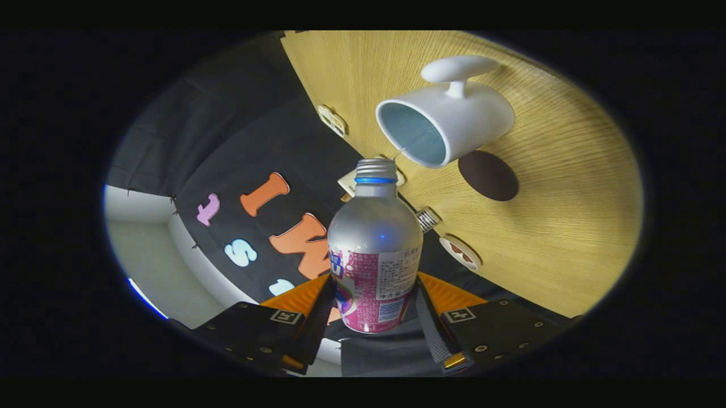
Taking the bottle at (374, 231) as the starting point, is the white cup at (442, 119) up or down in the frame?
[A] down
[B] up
[B] up
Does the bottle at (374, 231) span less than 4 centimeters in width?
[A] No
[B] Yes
[A] No
